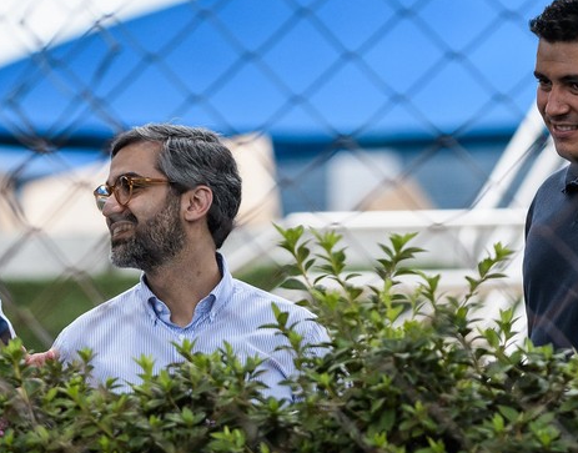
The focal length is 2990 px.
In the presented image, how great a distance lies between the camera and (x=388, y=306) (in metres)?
4.59

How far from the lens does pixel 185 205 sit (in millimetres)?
6942

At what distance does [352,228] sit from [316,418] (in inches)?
41.2

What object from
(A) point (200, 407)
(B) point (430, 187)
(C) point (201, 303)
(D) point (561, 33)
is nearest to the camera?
(A) point (200, 407)

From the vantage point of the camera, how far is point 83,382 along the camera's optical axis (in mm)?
4603

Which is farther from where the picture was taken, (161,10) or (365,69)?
(161,10)

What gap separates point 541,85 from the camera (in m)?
5.78

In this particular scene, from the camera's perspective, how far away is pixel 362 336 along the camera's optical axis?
4.55 metres

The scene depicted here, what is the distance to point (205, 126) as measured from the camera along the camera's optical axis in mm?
7168

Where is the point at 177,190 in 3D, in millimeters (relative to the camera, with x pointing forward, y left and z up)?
(6939, 258, 84)

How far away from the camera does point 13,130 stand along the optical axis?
451 centimetres

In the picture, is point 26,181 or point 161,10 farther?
point 161,10

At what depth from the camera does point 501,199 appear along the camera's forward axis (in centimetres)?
1020

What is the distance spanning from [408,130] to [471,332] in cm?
437

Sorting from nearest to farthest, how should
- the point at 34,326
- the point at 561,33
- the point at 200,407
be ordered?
the point at 34,326, the point at 200,407, the point at 561,33

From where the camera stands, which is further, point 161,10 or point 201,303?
point 161,10

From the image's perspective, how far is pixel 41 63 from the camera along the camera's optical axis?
14.3 feet

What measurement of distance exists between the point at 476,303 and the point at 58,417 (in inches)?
26.4

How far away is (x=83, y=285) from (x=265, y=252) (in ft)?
1.15

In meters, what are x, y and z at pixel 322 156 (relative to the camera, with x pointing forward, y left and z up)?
(4.11, -0.05, 0.10)

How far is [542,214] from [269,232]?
101 centimetres

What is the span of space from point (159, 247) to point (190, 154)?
0.25m

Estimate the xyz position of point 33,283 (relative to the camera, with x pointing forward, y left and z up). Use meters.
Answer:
(19.30, 1.65, -0.37)
